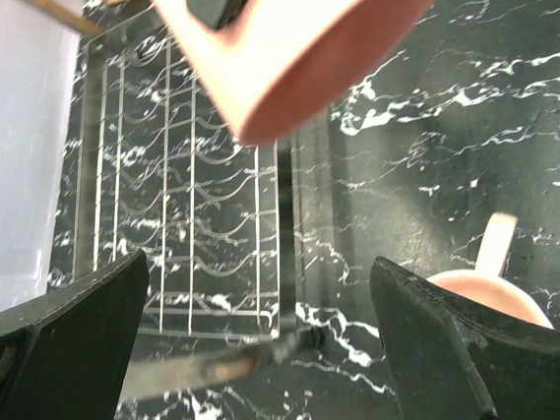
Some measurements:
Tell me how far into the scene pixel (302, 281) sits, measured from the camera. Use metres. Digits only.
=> 0.382
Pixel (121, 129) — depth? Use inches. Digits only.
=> 21.9
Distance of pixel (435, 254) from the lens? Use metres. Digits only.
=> 0.327
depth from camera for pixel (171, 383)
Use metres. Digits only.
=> 0.227
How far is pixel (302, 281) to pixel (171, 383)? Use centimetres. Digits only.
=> 18.1
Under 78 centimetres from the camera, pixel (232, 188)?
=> yes
